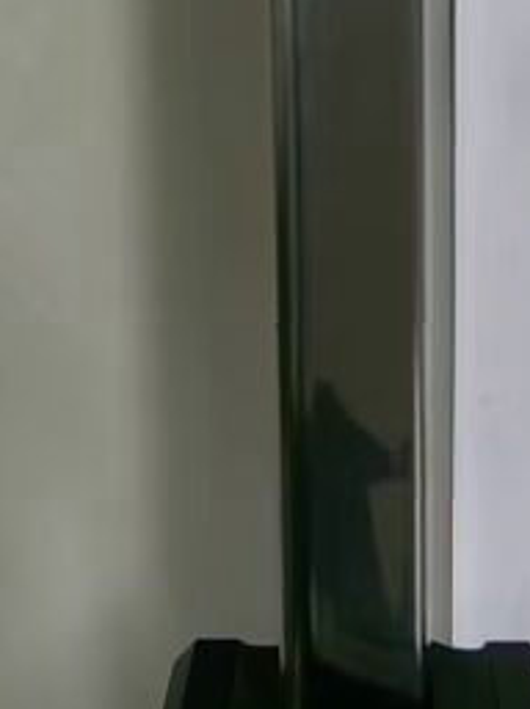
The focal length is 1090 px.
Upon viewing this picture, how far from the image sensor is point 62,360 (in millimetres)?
145

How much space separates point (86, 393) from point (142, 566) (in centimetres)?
2.5

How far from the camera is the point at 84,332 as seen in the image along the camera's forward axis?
0.473 ft

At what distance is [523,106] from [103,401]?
6.8cm

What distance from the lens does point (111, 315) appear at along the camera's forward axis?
0.144m

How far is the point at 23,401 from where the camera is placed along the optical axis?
145 mm

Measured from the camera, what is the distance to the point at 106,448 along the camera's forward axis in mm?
148

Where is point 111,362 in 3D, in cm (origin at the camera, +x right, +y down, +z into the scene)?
(-2.0, 0.1, 14.6)

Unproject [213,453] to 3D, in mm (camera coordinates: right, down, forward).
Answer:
(-7, 13, 151)

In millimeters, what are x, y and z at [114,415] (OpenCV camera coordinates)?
(-19, 7, 148)

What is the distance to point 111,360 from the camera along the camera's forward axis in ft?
0.478

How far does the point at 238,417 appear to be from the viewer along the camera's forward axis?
5.91 inches

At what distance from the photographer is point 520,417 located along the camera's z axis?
15.5 cm

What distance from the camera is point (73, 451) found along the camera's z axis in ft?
0.485
